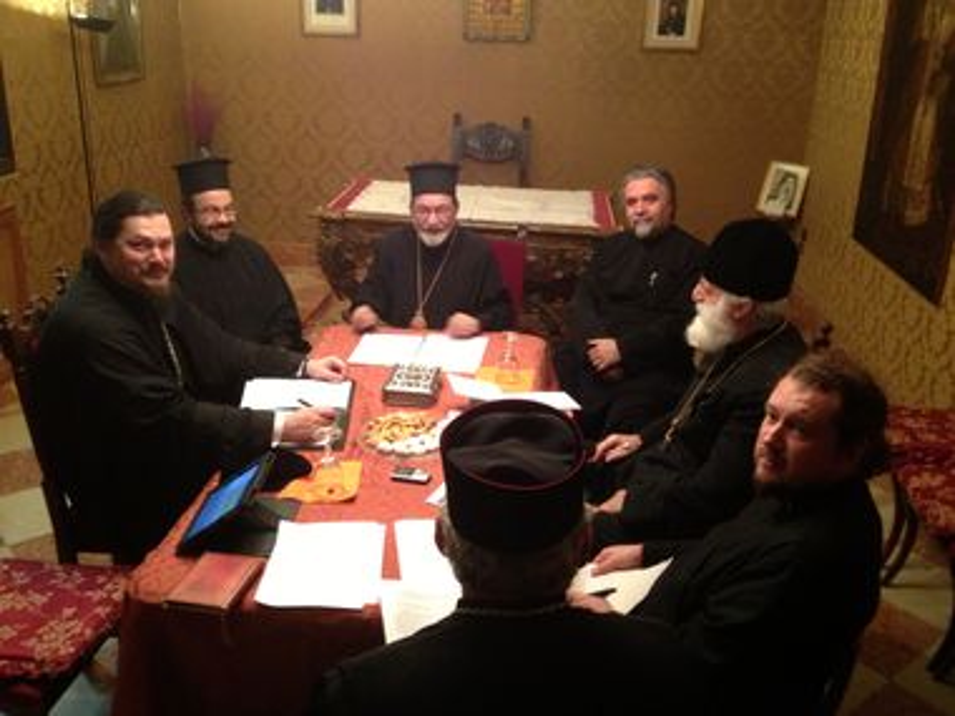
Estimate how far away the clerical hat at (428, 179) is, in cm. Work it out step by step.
Opposite edges: (405, 169), (459, 169)
Actual size ≈ 19.9 cm
Size in pixels = 459 - 405 = 54 px
Focal length ≈ 970 px
Distance = focal length × actual size / size in pixels = 970 × 19.9 / 54 = 357.5 cm
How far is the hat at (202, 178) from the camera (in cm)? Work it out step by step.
Opposite edges: (177, 179), (229, 167)
Actual size ≈ 19.0 cm
Size in pixels = √((229 - 177)² + (179 - 167)²) = 53 px
Distance = focal length × actual size / size in pixels = 970 × 19.0 / 53 = 347.7 cm
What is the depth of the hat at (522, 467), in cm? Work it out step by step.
Opposite edges: (514, 400), (514, 553)
Actual size ≈ 20.6 cm
Size in pixels = 553 - 400 = 153 px
Distance = focal length × actual size / size in pixels = 970 × 20.6 / 153 = 130.6 cm
